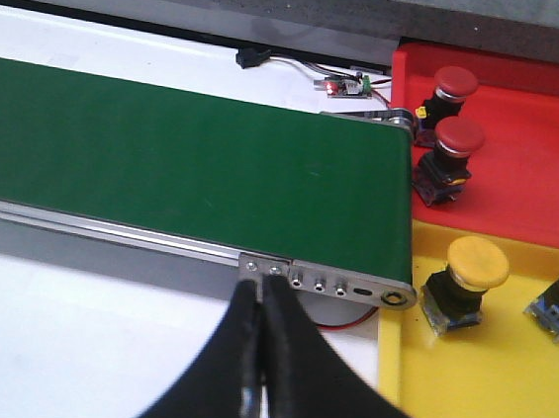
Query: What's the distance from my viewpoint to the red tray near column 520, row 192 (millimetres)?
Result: It's roughly 445 mm from the lens.
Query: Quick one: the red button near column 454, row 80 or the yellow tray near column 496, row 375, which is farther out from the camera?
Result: The red button sits farther back.
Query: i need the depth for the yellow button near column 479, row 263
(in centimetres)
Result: Roughly 30.5 cm from the viewpoint.
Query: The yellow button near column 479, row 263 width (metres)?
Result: About 0.036 m, judging by the image.
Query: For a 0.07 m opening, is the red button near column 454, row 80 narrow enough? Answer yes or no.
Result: yes
